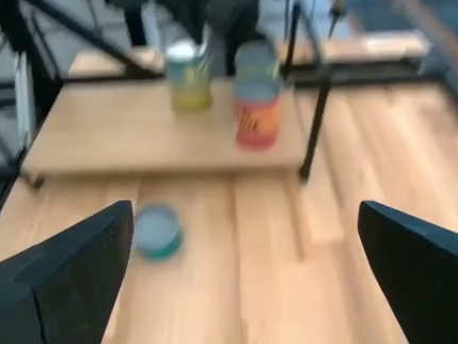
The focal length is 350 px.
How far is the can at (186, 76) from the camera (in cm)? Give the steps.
Real size ≈ 6.3 cm
Edges: (168, 79), (209, 73)
Apparent size = sqrt((209 - 168)^2 + (79 - 73)^2) = 41 px
Depth = focal length * real size / apparent size = 350 * 6.3 / 41 = 53.8 cm
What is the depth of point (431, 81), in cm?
64.5
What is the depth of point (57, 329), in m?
0.07
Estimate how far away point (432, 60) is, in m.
0.67
